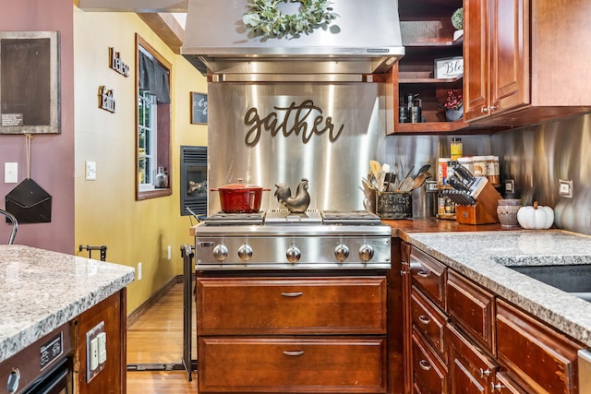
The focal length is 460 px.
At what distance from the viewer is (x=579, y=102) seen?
5.21 ft

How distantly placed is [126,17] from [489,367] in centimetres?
330

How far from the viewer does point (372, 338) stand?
86.8 inches

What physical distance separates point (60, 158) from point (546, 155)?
8.22 feet

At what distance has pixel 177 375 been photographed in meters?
2.60

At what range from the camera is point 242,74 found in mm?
2789

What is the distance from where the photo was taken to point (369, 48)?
237 centimetres

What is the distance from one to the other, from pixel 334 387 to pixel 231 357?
20.1 inches

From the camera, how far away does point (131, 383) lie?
2494 mm

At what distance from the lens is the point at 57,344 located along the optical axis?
0.91 metres

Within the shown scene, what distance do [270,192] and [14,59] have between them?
1583 millimetres

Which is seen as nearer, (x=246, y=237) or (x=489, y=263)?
(x=489, y=263)

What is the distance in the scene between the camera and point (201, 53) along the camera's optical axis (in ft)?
7.84

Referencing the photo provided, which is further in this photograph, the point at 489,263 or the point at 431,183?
the point at 431,183

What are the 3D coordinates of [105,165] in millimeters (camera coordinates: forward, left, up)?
(3021, 1237, 205)

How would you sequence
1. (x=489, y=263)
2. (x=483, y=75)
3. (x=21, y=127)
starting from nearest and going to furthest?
(x=489, y=263) < (x=483, y=75) < (x=21, y=127)

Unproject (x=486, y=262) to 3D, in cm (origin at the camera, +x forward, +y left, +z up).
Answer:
(136, -56, -19)

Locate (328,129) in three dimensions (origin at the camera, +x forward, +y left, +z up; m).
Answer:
(2.84, -0.20, 0.41)

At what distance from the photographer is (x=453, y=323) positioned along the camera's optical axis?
4.98 ft

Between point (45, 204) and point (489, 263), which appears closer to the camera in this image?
point (489, 263)

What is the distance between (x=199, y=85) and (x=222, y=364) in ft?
10.9

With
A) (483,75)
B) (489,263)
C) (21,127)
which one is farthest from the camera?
(21,127)

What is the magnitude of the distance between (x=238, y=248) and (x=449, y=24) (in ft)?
5.95
